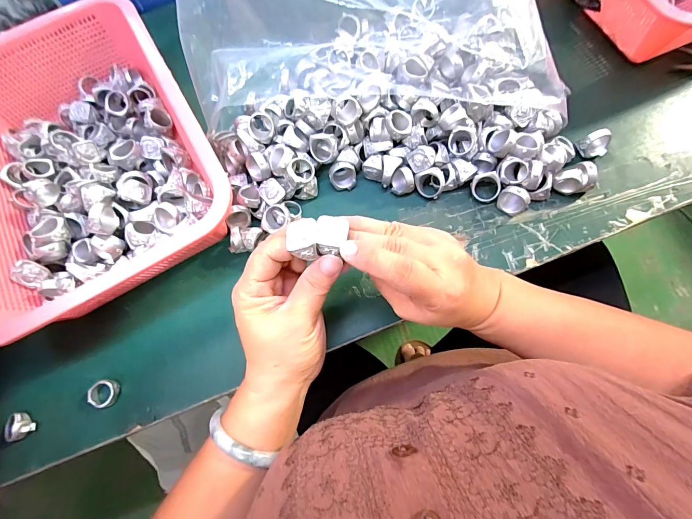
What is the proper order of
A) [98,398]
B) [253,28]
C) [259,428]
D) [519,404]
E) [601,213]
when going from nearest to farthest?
[519,404] < [259,428] < [98,398] < [601,213] < [253,28]

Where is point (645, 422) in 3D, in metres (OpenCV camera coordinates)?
(0.144, 0.079, 0.164)

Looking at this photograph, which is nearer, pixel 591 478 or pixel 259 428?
pixel 591 478

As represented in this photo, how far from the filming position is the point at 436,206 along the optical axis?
0.337 m

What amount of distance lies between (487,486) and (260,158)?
0.292 m

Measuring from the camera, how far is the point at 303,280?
0.228 metres

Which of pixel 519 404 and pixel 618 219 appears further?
pixel 618 219

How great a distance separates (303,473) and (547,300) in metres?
0.212

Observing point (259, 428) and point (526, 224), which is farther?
point (526, 224)

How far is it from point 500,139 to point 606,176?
11.3 cm

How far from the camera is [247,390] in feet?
0.766

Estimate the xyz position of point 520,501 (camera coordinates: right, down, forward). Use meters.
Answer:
(0.079, 0.109, 0.153)

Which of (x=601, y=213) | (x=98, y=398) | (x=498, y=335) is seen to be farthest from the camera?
(x=601, y=213)

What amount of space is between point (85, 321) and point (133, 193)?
132 millimetres

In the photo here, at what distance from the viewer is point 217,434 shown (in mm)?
234

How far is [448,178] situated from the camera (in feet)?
1.072

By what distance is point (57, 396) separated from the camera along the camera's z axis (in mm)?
299

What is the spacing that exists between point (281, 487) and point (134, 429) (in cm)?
17.5

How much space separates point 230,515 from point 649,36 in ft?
1.781

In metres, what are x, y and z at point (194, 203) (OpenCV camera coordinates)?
(-0.131, -0.048, 0.294)

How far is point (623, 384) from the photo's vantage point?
0.193m

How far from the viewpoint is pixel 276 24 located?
14.70 inches

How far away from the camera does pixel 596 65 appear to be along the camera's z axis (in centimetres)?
37.1
